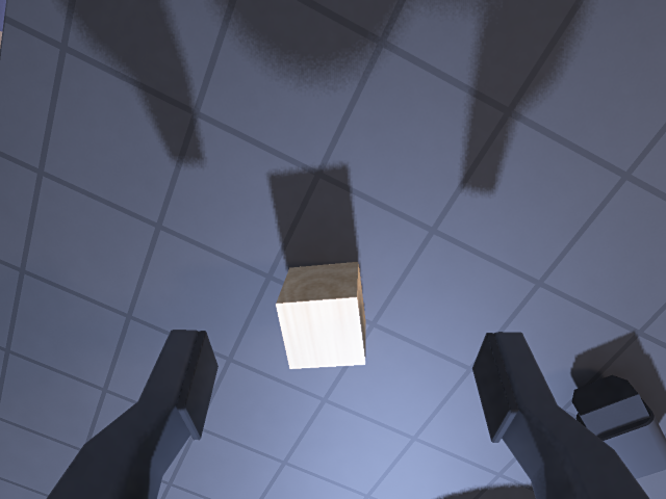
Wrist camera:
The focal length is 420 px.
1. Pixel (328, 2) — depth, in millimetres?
Pixel (328, 2) sits about 130mm away.
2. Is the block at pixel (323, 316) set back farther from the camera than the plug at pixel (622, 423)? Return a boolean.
False
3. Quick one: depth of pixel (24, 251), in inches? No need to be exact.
I'd say 7in.
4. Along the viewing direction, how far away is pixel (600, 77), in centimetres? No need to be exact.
13cm, roughly.
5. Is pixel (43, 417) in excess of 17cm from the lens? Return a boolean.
True
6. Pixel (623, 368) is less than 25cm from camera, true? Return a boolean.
True
